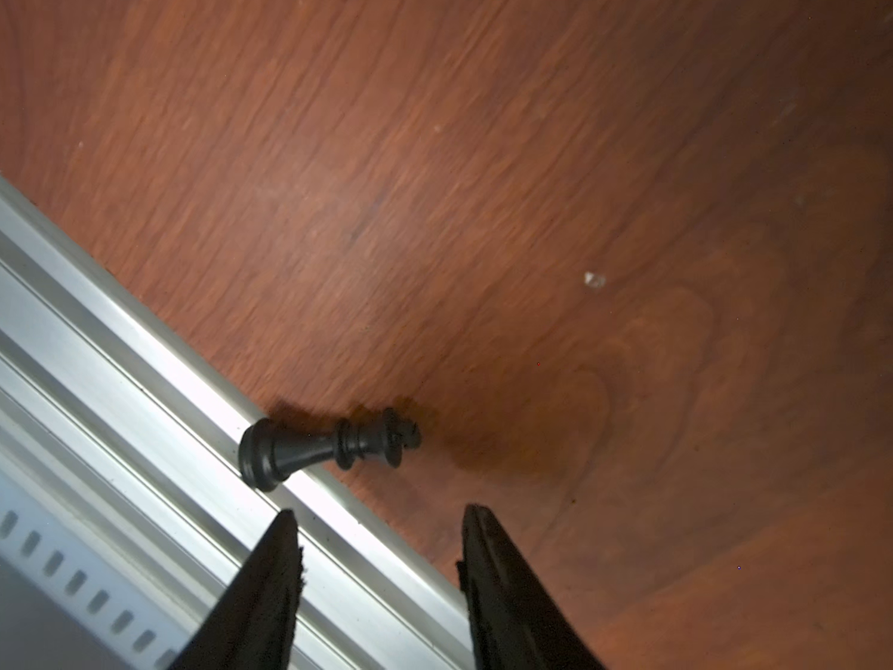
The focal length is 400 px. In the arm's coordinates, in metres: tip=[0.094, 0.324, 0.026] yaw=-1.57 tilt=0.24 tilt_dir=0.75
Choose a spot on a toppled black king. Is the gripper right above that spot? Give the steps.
Toppled black king: at (324, 446)
Going straight down, the gripper lands at: (405, 477)
Offset right in the image ≈ -0.022 m
Offset up in the image ≈ 0.010 m
Image right, in the arm's axes = (cos(yaw), sin(yaw)) = (cos(-1.57), sin(-1.57)) = (0.001, -1.000)
Image up, in the arm's axes = (-sin(yaw), cos(yaw)) = (1.000, 0.001)
Move = offset right × image right + offset up × image up = -0.022 × (0.001, -1.000) + 0.010 × (1.000, 0.001) = (0.010, 0.022) m
Target = tip + move = (0.094, 0.324) + (0.010, 0.022) = (0.104, 0.346) m
Distance to move = √(0.010² + 0.022²) = 0.024 m
Lined up (within 0.02 m)? 0.024 ≥ 0.02, so no
